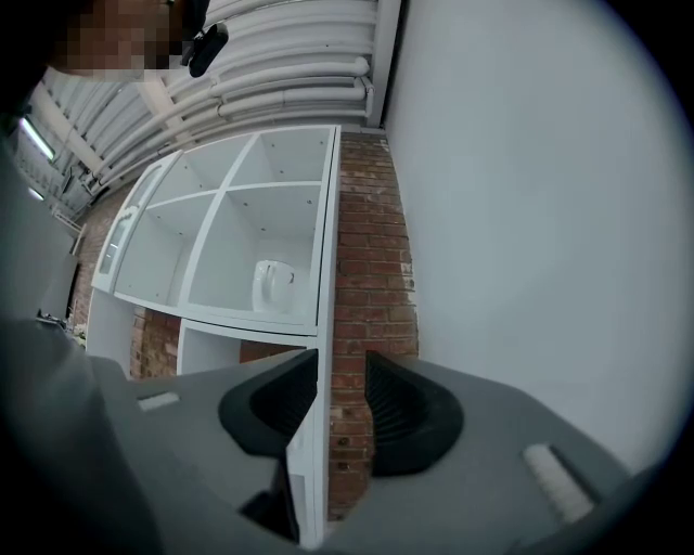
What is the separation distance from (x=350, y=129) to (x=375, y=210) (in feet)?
2.72

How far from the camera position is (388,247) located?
2.240ft

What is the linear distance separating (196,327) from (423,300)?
2.099 ft

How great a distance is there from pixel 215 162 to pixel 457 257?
995 millimetres

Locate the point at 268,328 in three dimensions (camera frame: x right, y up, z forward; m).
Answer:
(-0.122, -0.092, 0.248)

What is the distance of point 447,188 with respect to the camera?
15.70 inches

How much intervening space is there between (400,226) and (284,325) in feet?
2.17

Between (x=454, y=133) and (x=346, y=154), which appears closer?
(x=454, y=133)

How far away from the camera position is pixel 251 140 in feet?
1.45

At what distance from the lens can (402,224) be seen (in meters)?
0.72

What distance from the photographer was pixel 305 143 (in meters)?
0.52

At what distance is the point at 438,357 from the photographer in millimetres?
418

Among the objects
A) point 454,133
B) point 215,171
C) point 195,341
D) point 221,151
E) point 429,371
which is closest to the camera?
point 429,371

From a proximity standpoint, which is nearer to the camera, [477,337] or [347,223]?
[477,337]

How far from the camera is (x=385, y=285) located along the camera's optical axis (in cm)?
62.7

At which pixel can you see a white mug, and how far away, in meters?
[272, 285], 0.273 meters

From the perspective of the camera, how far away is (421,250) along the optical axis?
580 mm

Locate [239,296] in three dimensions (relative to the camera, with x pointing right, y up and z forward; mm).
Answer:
(-320, -74, 455)
